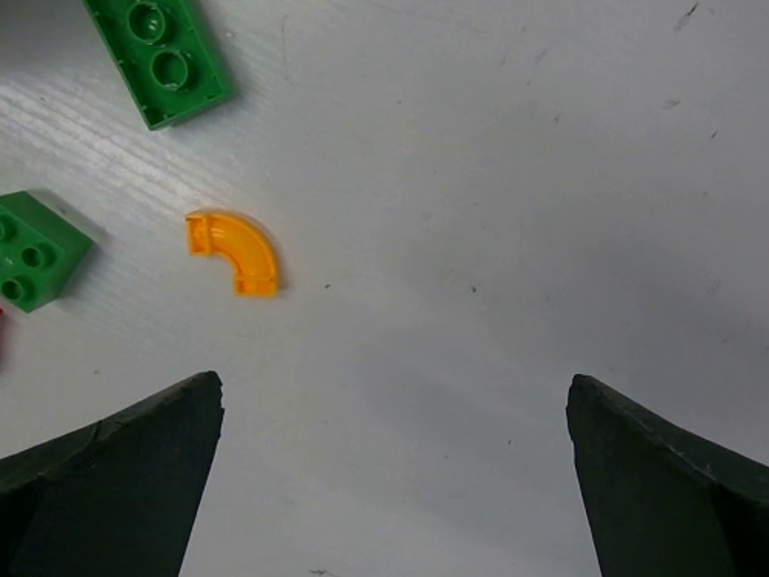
Scanning the photo from left to right, which object comes up first: the square green brick near (x=20, y=251) or the long green brick near (x=148, y=31)?

the square green brick

If the wrist camera were aimed at the square green brick near (x=20, y=251), which way should it pan to aim at the long green brick near (x=148, y=31), right or left?

right

